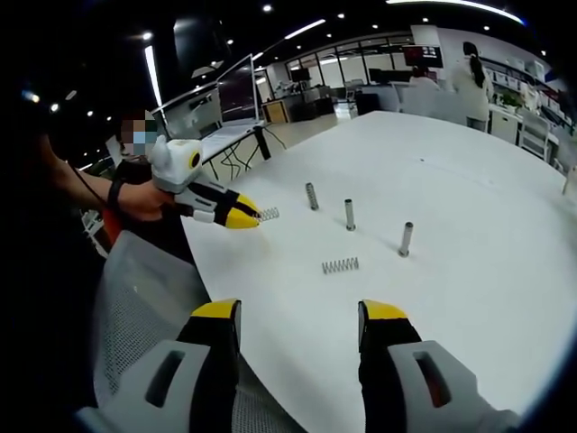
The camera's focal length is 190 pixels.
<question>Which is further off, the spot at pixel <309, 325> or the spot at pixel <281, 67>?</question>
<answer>the spot at pixel <281, 67></answer>
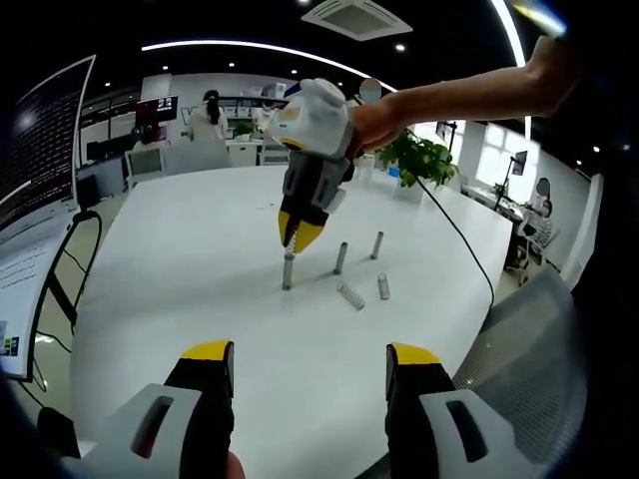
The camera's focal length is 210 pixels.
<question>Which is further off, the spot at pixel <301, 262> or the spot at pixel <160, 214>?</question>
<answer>the spot at pixel <160, 214></answer>
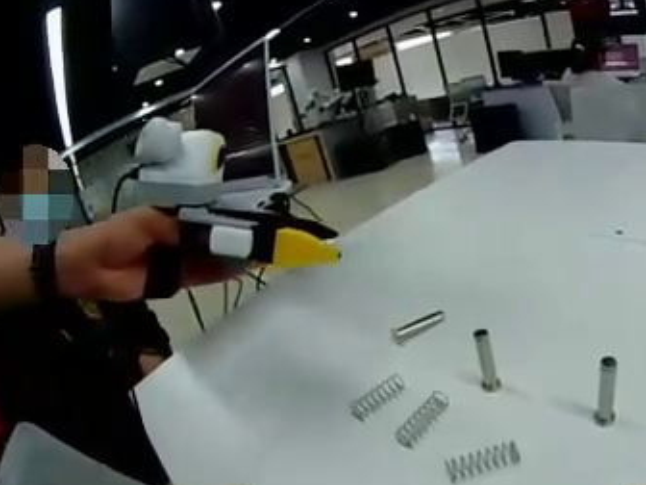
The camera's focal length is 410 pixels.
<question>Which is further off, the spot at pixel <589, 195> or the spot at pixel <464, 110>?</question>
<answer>the spot at pixel <464, 110></answer>
